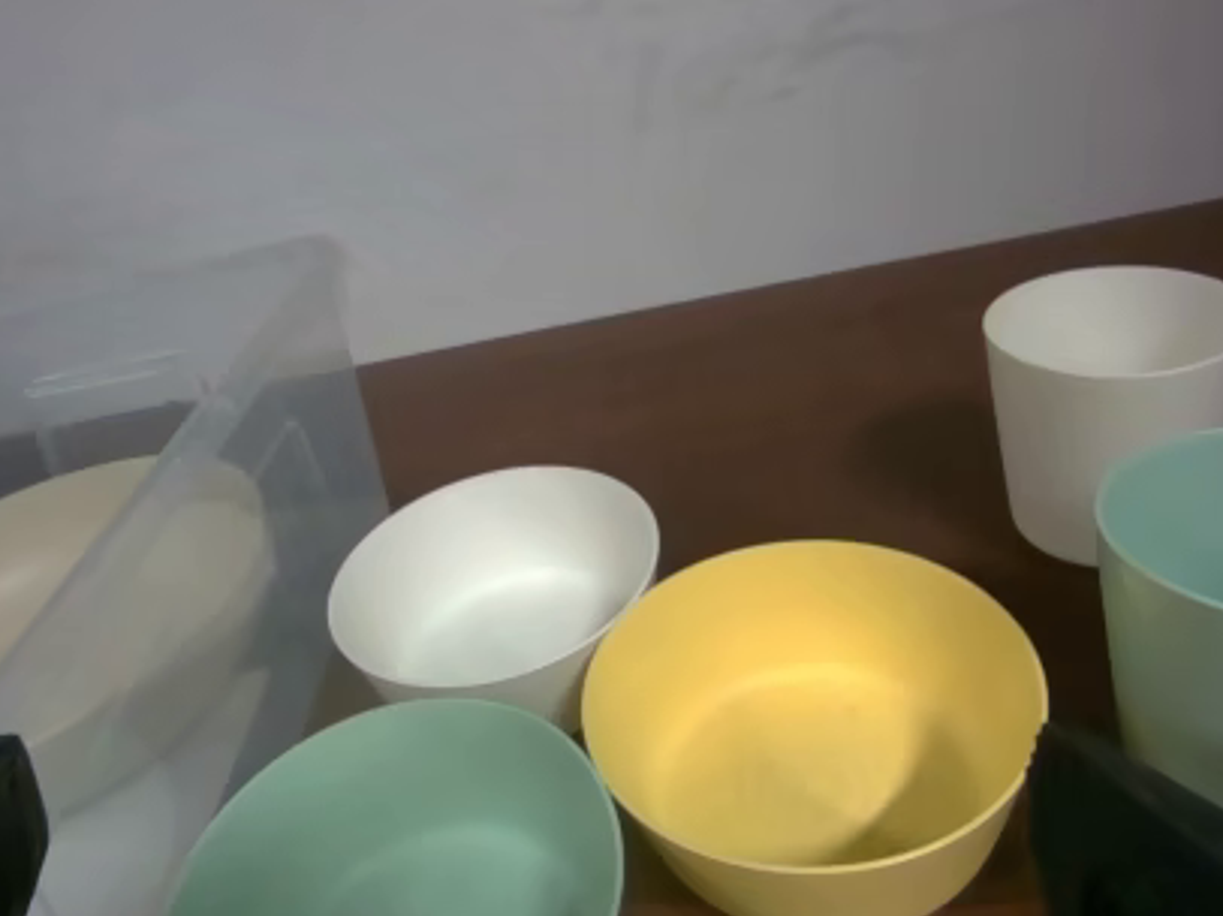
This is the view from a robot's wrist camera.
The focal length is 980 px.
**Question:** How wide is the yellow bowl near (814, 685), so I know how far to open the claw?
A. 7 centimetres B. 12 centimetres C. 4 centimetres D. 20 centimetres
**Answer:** B

